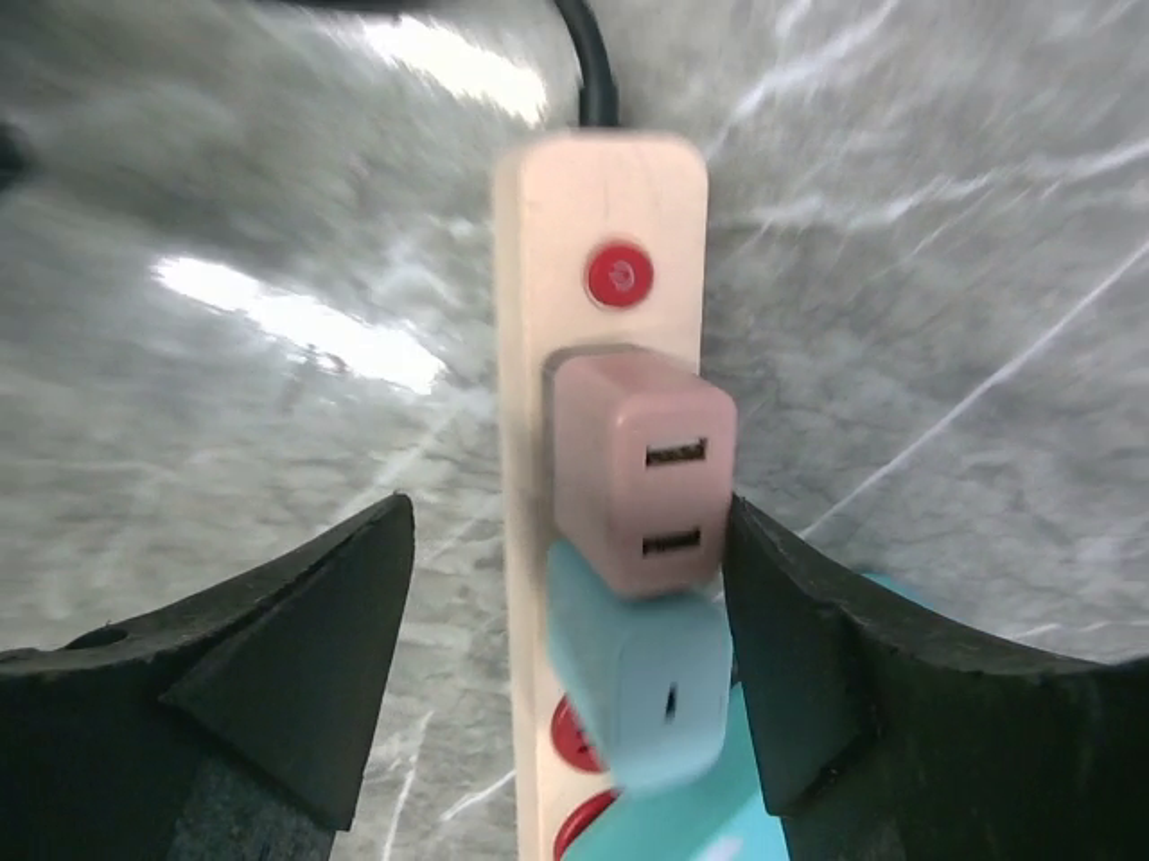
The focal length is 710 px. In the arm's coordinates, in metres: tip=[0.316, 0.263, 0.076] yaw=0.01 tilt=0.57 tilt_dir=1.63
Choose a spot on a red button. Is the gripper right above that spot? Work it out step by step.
Red button: at (620, 269)
Spot straight below the gripper: (562, 512)
Offset right in the picture ≈ 0.011 m
Offset up in the picture ≈ 0.048 m
Picture right, in the arm's axes = (cos(yaw), sin(yaw)) = (cos(0.01), sin(0.01)) = (1.000, 0.010)
Picture up, in the arm's axes = (-sin(yaw), cos(yaw)) = (-0.010, 1.000)
Move = offset right × picture right + offset up × picture up = 0.011 × (1.000, 0.010) + 0.048 × (-0.010, 1.000) = (0.011, 0.048) m
Goal = tip + move = (0.316, 0.263) + (0.011, 0.048) = (0.327, 0.311) m
Length of the move = √(0.011² + 0.048²) = 0.049 m
Lined up (within 0.02 m)? 0.049 ≥ 0.02, so no
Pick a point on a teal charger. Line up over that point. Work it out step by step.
Teal charger: at (640, 664)
Spot straight below the gripper: (562, 512)
Offset right in the picture ≈ 0.016 m
Offset up in the picture ≈ -0.023 m
Picture right, in the arm's axes = (cos(yaw), sin(yaw)) = (cos(0.01), sin(0.01)) = (1.000, 0.010)
Picture up, in the arm's axes = (-sin(yaw), cos(yaw)) = (-0.010, 1.000)
Move = offset right × picture right + offset up × picture up = 0.016 × (1.000, 0.010) + (-0.023) × (-0.010, 1.000) = (0.016, -0.023) m
Goal = tip + move = (0.316, 0.263) + (0.016, -0.023) = (0.332, 0.240) m
Length of the move = √(0.016² + (-0.023)²) = 0.028 m
Lined up before the move (within 0.02 m)? 0.028 ≥ 0.02, so no
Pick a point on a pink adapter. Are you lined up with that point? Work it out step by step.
Pink adapter: at (643, 431)
Spot straight below the gripper: (562, 512)
Offset right in the picture ≈ 0.015 m
Offset up in the picture ≈ 0.024 m
Picture right, in the arm's axes = (cos(yaw), sin(yaw)) = (cos(0.01), sin(0.01)) = (1.000, 0.010)
Picture up, in the arm's axes = (-sin(yaw), cos(yaw)) = (-0.010, 1.000)
Move = offset right × picture right + offset up × picture up = 0.015 × (1.000, 0.010) + 0.024 × (-0.010, 1.000) = (0.015, 0.024) m
Goal = tip + move = (0.316, 0.263) + (0.015, 0.024) = (0.331, 0.287) m
Length of the move = √(0.015² + 0.024²) = 0.028 m
Lined up (within 0.02 m)? 0.028 ≥ 0.02, so no
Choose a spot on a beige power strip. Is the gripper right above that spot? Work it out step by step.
Beige power strip: at (596, 207)
Spot straight below the gripper: (562, 512)
Offset right in the picture ≈ 0.006 m
Offset up in the picture ≈ 0.062 m
Picture right, in the arm's axes = (cos(yaw), sin(yaw)) = (cos(0.01), sin(0.01)) = (1.000, 0.010)
Picture up, in the arm's axes = (-sin(yaw), cos(yaw)) = (-0.010, 1.000)
Move = offset right × picture right + offset up × picture up = 0.006 × (1.000, 0.010) + 0.062 × (-0.010, 1.000) = (0.005, 0.062) m
Goal = tip + move = (0.316, 0.263) + (0.005, 0.062) = (0.321, 0.325) m
Length of the move = √(0.005² + 0.062²) = 0.062 m
Lined up (within 0.02 m)? 0.062 ≥ 0.02, so no
